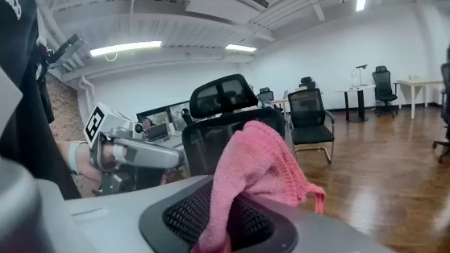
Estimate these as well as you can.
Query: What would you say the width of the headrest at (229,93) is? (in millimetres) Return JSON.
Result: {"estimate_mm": 161}
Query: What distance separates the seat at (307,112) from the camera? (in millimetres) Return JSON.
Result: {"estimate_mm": 1552}
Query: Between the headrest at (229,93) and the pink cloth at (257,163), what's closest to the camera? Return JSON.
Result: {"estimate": "pink cloth"}
